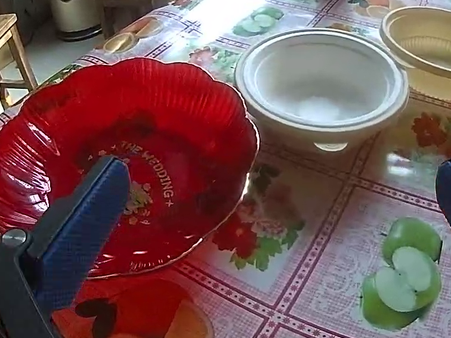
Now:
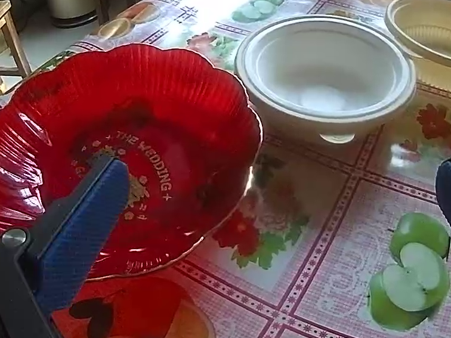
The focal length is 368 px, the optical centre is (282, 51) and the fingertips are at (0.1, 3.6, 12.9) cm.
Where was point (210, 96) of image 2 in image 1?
[210, 107]
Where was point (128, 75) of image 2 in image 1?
[132, 88]
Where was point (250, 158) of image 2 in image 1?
[246, 165]
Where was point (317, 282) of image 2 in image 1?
[311, 284]
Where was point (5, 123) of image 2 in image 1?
[14, 133]
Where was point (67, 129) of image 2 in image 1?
[74, 139]
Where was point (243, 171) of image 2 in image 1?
[240, 178]
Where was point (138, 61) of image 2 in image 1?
[142, 74]
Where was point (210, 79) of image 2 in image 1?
[211, 91]
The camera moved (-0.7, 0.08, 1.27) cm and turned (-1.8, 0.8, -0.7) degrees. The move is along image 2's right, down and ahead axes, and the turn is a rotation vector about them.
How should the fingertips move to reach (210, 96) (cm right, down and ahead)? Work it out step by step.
Same point in image 1: (210, 107)
Lens distortion: small
With the camera's turn undone = (210, 107) rotated by (1.8, -0.8, 0.7) degrees = (204, 94)
Shift in x = 204 - 210 = -6 px, too small to triangulate
Estimated depth ~ 27.9 cm
Right of the camera = (x - centre x) * depth / focal length = (210 - 282) * 27.9 / 368 = -5.5 cm
Down from the camera = (y - centre y) * depth / focal length = (96 - 51) * 27.9 / 368 = 3.4 cm
Offset = (right, down, depth) - fingertips = (-5.5, 3.4, 27.9) - (0.1, 3.6, 12.9) = (-5.6, -0.2, 15.0) cm
Is that point where the fingertips would close? no
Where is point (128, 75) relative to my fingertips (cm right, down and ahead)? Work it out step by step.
Same point in image 1: (132, 88)
Lens distortion: too large to triangulate
Estimated depth ~ 29.7 cm
Right of the camera ~ -13.3 cm
Down from the camera ~ 2.0 cm
Offset = (right, down, depth) - fingertips = (-13.3, 2.0, 29.7) - (0.1, 3.6, 12.9) = (-13.4, -1.6, 16.8) cm
Is that point where the fingertips would close? no
